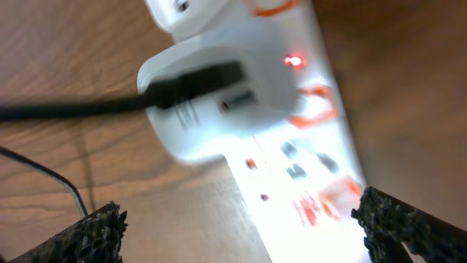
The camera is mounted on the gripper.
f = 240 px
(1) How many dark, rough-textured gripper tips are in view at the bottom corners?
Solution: There are two gripper tips.
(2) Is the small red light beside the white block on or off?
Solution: The small red light looks to be on.
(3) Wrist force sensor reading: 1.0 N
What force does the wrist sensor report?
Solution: 1.0 N
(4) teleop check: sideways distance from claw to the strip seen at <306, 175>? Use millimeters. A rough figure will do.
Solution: The left/right displacement of the strip seen at <306, 175> relative to the tool tip is 40 millimetres to the right.
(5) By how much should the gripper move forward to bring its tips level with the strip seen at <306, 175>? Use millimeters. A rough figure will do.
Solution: In the gripper's forward direction, the gap from the tips to the strip seen at <306, 175> measures 33 millimetres.
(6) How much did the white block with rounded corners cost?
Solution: Can't tell from the photo.
